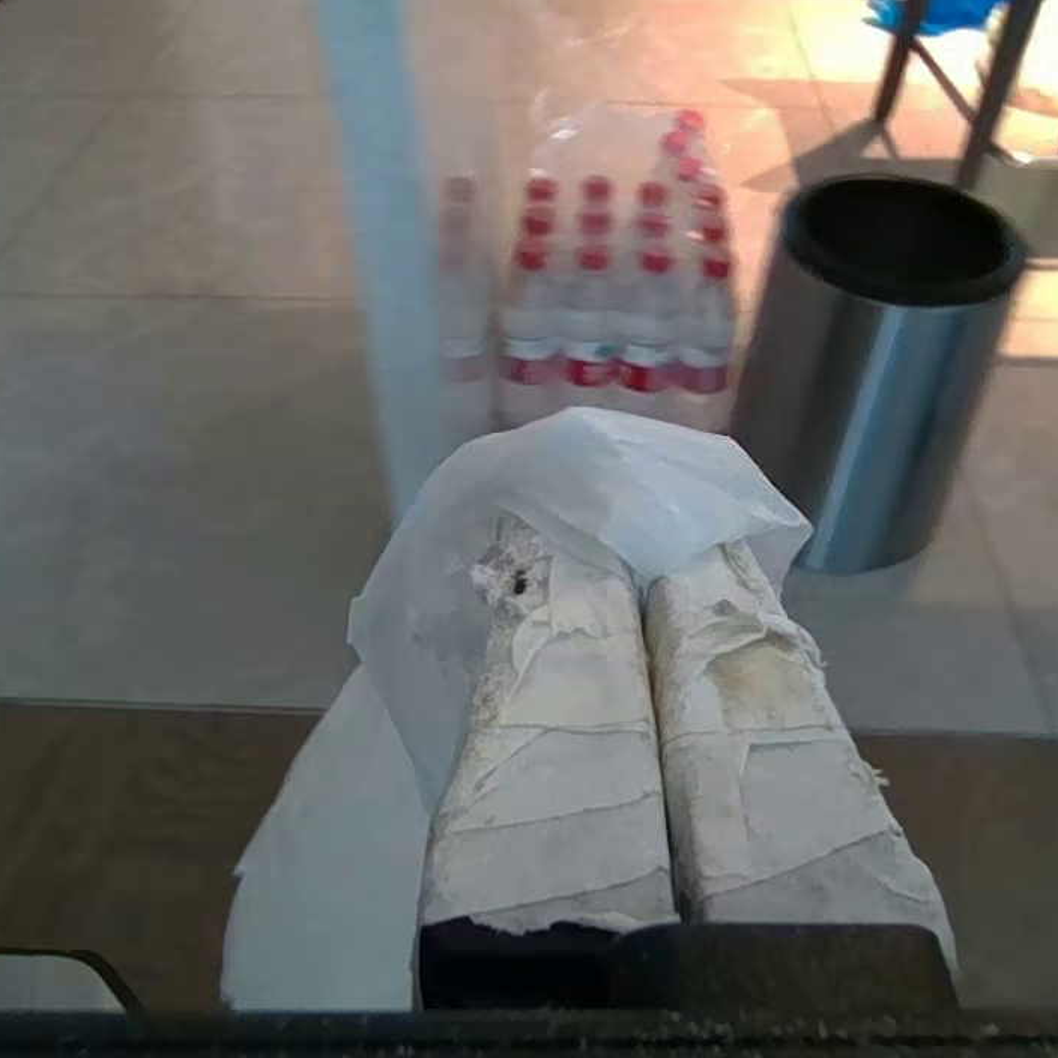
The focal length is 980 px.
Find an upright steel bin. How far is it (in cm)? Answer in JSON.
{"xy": [873, 367], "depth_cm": 81.4}
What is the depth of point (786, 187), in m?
1.535
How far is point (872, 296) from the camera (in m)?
0.774
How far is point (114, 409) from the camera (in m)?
1.159
